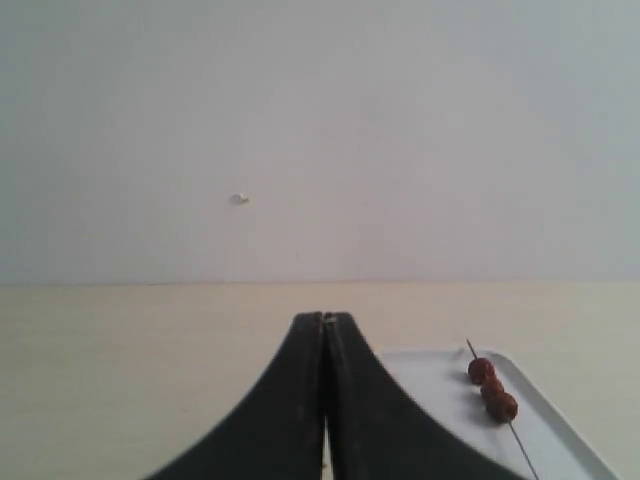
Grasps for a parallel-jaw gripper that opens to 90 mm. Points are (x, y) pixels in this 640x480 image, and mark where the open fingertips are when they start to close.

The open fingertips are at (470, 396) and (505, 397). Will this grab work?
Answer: Yes

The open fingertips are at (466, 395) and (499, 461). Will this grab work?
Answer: No

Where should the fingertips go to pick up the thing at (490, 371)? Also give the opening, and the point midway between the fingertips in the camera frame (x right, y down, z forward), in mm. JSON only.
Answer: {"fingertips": [[465, 407], [526, 411]], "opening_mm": 65, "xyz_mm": [179, 194, 500]}

